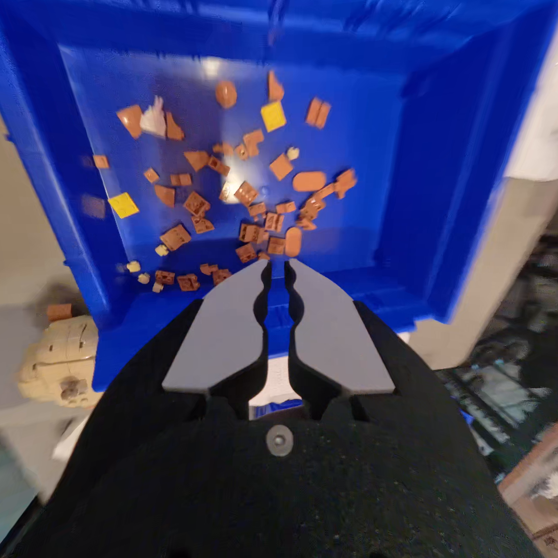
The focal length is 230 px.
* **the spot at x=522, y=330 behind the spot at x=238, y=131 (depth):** 141.8 cm
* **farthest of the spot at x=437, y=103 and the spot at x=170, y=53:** The spot at x=437, y=103
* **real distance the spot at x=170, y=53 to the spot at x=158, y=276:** 16.5 cm
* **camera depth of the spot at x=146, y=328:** 19.2 cm
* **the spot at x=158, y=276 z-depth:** 21.5 cm
